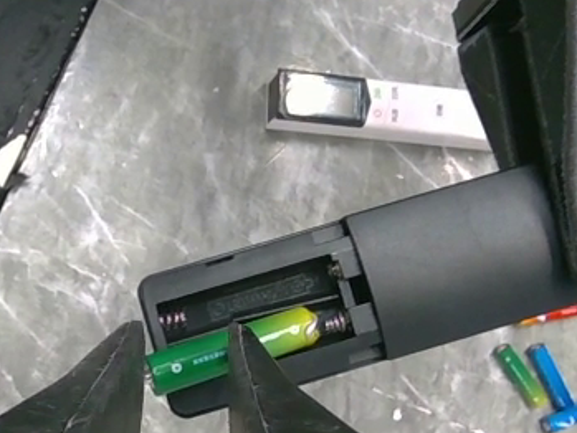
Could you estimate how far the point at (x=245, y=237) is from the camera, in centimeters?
About 37.3 centimeters.
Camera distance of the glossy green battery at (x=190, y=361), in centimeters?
About 15.1 centimeters.
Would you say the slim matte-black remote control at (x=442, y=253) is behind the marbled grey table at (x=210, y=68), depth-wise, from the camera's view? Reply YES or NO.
NO.
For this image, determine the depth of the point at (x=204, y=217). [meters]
About 0.367 meters.
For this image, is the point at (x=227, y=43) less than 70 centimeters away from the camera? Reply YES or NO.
YES.
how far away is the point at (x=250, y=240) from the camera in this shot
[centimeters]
About 37.3 centimeters.
